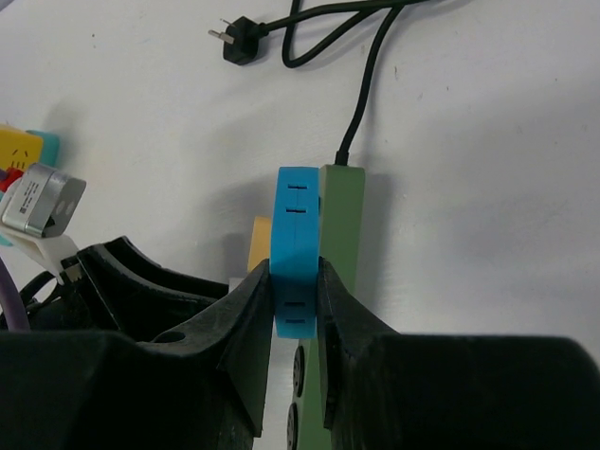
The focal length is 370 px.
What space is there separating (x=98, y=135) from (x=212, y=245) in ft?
0.725

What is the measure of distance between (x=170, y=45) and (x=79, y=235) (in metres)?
0.252

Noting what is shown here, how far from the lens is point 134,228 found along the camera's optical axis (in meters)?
0.419

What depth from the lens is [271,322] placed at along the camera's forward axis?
147 millimetres

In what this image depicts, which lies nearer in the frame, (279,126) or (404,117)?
(404,117)

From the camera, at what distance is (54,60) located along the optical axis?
500mm

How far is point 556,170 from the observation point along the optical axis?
0.244 metres

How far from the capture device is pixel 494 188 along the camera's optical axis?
261mm

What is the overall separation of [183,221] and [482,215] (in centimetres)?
28.1

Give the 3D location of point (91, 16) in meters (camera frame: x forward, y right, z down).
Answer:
(0.470, -0.263, -0.263)

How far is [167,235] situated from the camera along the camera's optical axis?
396mm

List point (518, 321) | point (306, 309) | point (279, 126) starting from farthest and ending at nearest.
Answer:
1. point (279, 126)
2. point (518, 321)
3. point (306, 309)

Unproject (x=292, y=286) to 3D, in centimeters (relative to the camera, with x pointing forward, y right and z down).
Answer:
(13.7, -0.3, 2.3)

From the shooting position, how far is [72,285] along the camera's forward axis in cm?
23.2

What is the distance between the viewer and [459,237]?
270mm

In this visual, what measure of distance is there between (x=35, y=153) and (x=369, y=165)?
397mm

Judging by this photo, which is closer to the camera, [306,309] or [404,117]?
[306,309]

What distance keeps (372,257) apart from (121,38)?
39.4 cm

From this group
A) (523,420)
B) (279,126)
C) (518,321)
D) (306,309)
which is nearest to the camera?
(523,420)

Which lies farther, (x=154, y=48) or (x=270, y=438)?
(x=154, y=48)

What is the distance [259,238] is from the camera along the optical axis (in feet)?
0.951

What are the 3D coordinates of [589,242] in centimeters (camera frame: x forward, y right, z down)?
(23.5, 18.8, 1.1)

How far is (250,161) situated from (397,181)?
0.461ft
